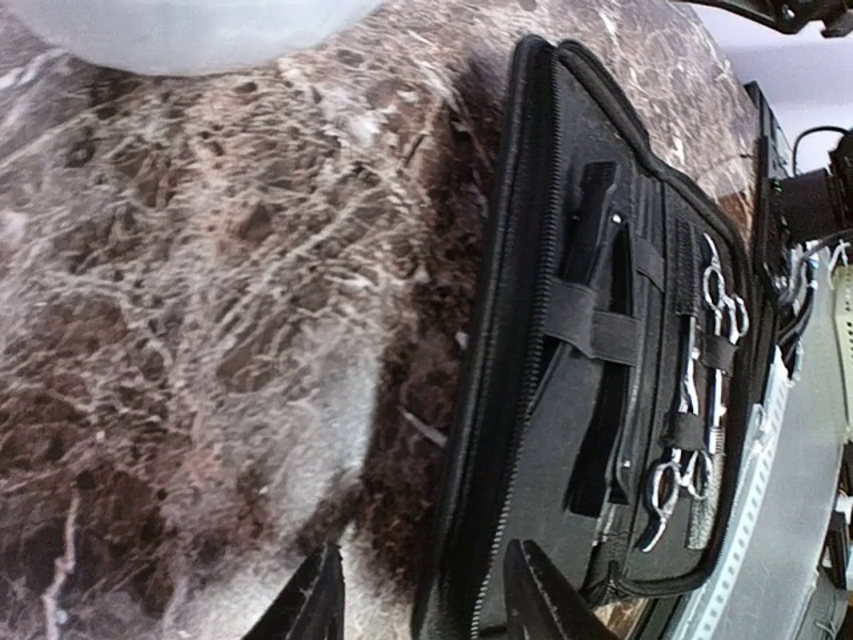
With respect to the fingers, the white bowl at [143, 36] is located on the left.
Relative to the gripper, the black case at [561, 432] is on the right.
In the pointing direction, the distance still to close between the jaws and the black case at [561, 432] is 5 cm.
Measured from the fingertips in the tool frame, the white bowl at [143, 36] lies 5 cm to the left, 11 cm up and 1 cm forward.
